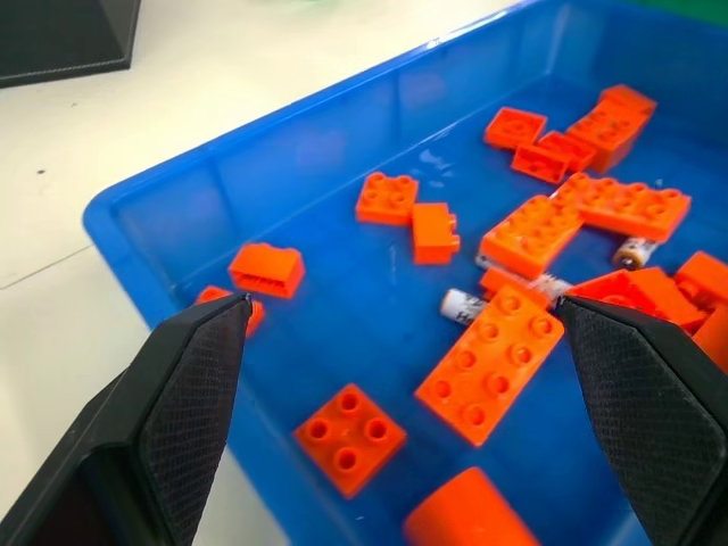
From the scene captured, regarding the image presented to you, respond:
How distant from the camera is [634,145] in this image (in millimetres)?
276

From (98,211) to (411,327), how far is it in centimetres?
14.1

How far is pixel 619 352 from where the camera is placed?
0.255 ft

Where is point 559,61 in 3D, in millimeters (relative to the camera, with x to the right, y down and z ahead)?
(149, -163, 327)

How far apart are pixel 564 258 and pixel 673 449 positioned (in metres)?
0.174

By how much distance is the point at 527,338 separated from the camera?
17.5cm

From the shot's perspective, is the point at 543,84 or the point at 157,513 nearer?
the point at 157,513

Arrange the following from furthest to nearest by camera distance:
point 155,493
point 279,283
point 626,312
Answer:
point 279,283 → point 626,312 → point 155,493

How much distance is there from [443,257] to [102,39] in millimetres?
353

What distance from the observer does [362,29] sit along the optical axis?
416 mm

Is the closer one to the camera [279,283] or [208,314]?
[208,314]

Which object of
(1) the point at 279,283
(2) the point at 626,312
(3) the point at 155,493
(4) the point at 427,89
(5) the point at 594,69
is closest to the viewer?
(3) the point at 155,493

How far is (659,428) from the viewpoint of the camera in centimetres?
6.7

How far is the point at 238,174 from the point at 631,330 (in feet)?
0.611

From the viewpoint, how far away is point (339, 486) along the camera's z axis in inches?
5.97

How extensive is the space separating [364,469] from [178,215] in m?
0.139

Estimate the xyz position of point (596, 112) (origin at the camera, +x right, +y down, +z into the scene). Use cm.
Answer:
(14.8, -10.5, 27.3)

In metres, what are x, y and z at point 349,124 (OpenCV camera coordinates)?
(-0.005, -0.085, 0.243)

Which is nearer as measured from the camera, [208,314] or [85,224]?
[208,314]

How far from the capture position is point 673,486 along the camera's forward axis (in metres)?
0.064

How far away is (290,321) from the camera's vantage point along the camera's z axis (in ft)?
0.686

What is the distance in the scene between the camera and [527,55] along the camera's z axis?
311 mm

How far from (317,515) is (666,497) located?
0.074m
